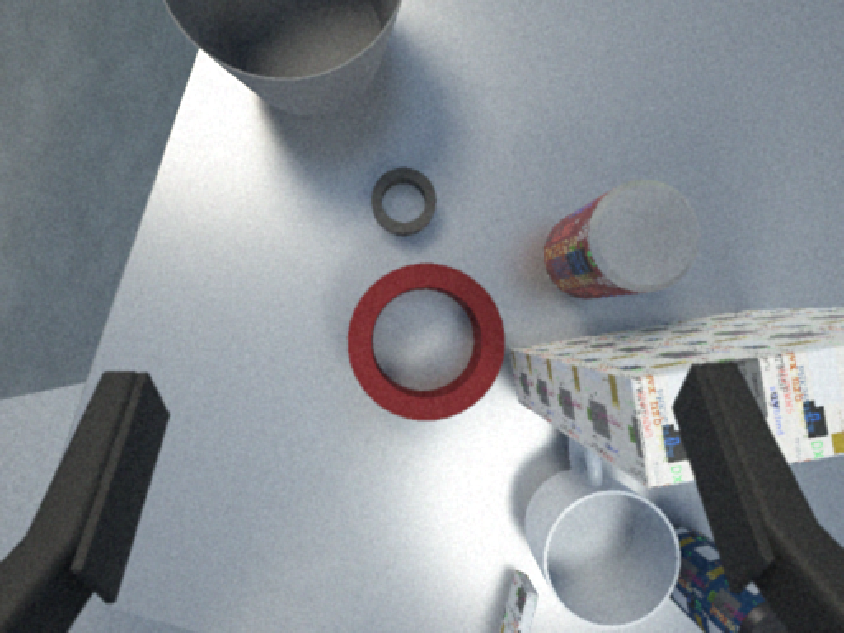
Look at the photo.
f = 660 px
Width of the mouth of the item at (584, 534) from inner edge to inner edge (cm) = 8.6
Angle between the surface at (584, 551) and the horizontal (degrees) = 0
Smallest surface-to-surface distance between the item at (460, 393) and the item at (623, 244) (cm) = 5.2
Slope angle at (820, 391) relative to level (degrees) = 0
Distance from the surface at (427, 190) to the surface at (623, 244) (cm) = 15.7
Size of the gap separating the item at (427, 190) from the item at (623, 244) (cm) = 8.7
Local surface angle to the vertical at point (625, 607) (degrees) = 0
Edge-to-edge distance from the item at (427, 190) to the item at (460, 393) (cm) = 2.5
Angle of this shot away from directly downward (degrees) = 3
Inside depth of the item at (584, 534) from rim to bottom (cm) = 7.0
